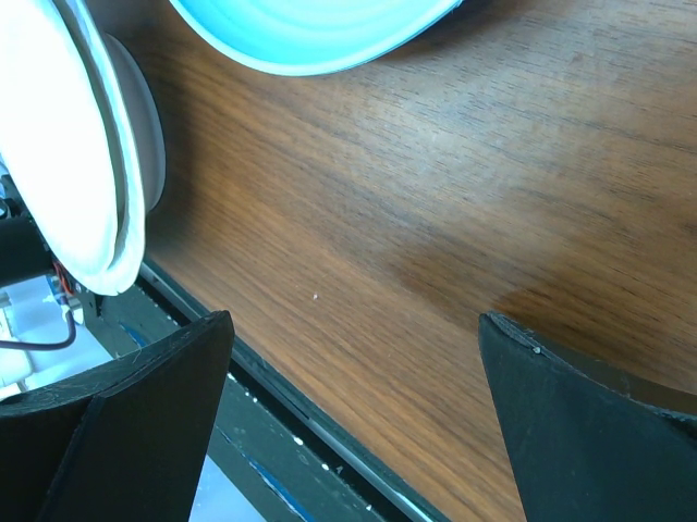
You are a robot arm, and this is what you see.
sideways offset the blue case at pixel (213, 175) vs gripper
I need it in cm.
not in view
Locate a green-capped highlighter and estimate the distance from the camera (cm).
not in this picture
Locate the white plate and estimate the distance from the camera (cm).
(65, 141), 24.4 cm
